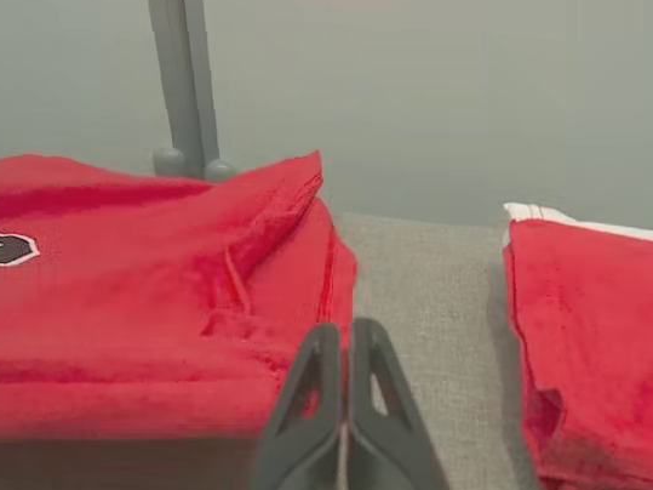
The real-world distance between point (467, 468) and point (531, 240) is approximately 4.2 in.
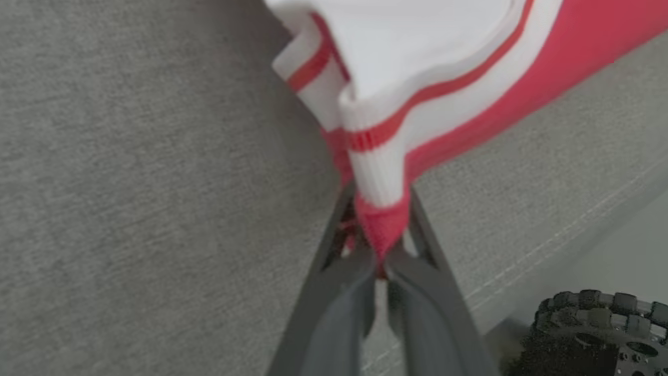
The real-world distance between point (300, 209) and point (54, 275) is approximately 2.5 in.
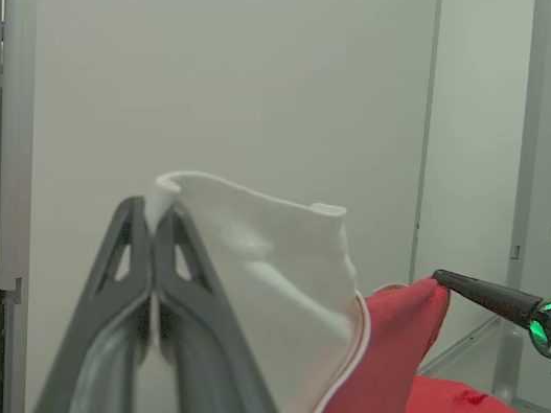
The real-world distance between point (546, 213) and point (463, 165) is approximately 7.4 in.
